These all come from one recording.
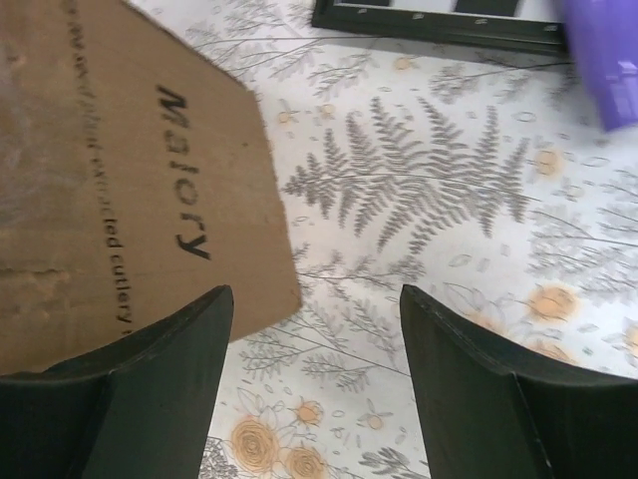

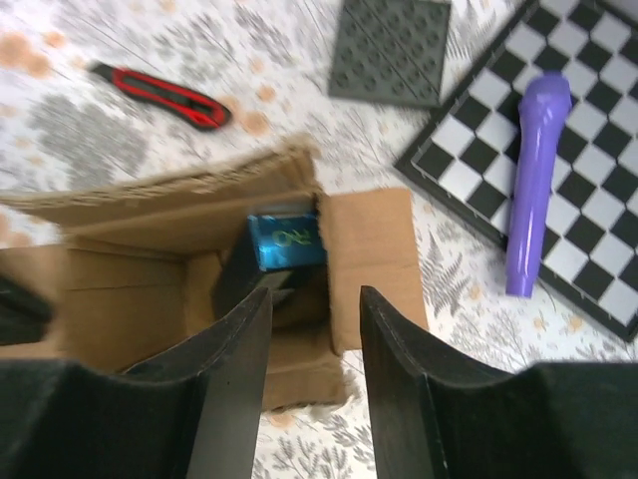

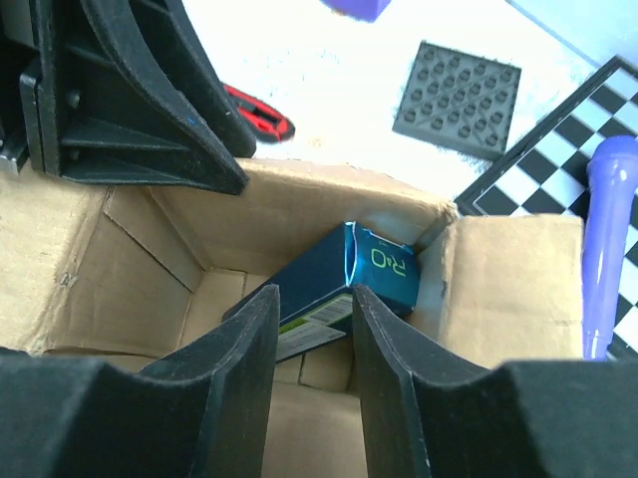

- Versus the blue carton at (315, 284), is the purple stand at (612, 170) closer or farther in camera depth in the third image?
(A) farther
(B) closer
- A
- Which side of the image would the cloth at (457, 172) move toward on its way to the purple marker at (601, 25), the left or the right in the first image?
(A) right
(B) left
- A
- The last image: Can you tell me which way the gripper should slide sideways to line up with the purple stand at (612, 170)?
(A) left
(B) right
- B
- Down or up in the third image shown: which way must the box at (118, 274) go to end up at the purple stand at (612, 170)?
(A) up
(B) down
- A
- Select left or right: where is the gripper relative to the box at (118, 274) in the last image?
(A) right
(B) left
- A
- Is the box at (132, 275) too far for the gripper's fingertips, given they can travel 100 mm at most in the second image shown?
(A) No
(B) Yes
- B
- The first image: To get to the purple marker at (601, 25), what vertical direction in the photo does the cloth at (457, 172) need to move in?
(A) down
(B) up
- B
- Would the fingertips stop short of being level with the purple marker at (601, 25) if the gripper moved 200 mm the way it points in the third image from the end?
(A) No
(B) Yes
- A
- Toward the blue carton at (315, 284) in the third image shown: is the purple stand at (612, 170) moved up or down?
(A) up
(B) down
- B
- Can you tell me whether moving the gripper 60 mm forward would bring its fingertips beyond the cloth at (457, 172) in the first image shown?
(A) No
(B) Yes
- A
